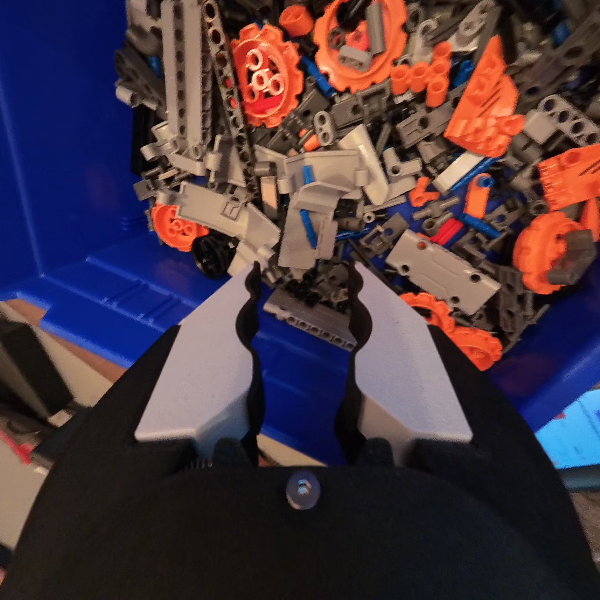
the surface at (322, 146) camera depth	15.4 cm.
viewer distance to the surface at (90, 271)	17.7 cm.
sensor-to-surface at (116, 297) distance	16.6 cm.
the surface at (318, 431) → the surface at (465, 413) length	8.2 cm.
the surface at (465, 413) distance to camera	6.5 cm.
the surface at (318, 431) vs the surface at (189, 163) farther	The surface at (189, 163).
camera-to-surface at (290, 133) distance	14.5 cm.
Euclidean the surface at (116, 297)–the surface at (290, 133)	13.4 cm.
